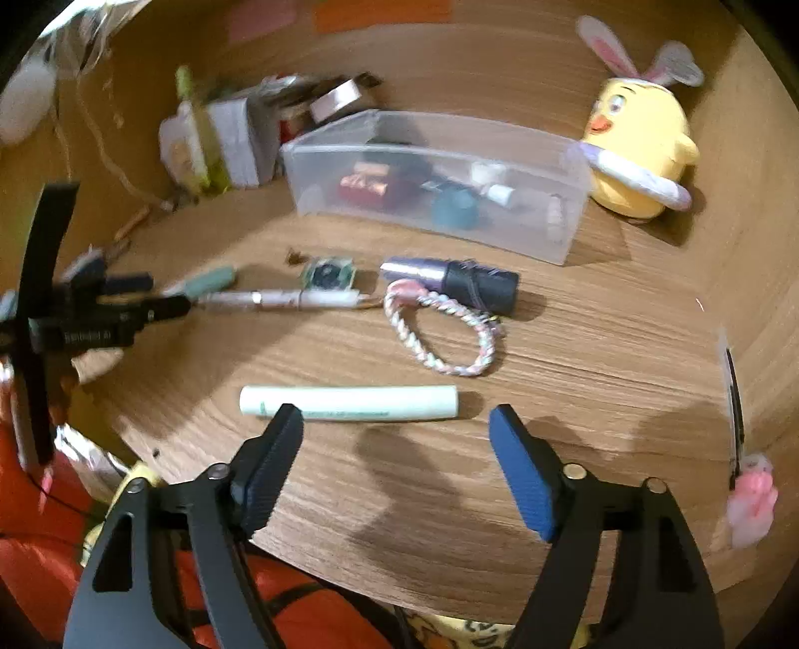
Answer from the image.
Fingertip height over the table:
0.7 in.
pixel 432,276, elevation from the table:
0.7 in.
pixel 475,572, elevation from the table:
0.0 in.
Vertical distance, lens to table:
5.5 in.
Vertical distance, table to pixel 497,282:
1.0 in.
